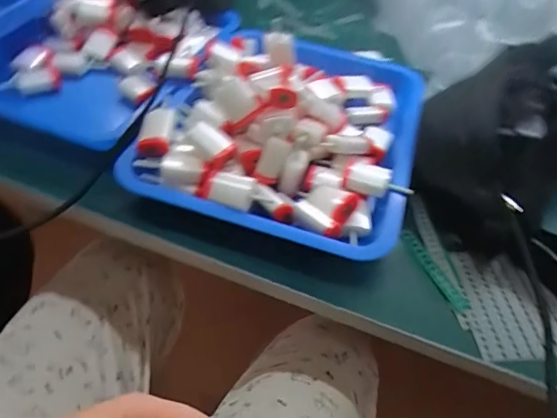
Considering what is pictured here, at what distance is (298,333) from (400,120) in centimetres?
27.3

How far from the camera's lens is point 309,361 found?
17.45 inches

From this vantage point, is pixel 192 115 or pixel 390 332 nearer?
pixel 390 332

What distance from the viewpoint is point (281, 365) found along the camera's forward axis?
45.0cm

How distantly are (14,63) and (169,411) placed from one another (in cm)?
54.0

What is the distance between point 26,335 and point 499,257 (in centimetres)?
47.6

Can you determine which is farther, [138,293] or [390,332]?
[138,293]

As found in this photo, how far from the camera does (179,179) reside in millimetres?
419

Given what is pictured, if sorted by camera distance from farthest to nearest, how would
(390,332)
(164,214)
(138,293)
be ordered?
(138,293) → (164,214) → (390,332)

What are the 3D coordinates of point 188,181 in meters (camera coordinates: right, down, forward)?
(-0.083, -0.026, 0.418)

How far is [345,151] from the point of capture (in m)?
0.463

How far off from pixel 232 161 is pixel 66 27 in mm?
394

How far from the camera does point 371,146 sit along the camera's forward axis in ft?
1.562

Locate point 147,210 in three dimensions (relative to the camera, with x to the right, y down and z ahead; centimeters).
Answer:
(-12.0, 0.1, 41.1)

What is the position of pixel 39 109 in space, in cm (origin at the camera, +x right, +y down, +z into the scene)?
(-30.2, -12.6, 56.9)

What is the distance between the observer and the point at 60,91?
1.796 ft

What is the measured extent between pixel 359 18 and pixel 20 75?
21.44 inches

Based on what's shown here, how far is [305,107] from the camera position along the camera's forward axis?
493 millimetres

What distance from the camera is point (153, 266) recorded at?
58.3cm

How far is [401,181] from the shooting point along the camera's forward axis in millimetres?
438

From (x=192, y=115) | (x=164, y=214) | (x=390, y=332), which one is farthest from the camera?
(x=192, y=115)

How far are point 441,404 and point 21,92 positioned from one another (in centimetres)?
92.4
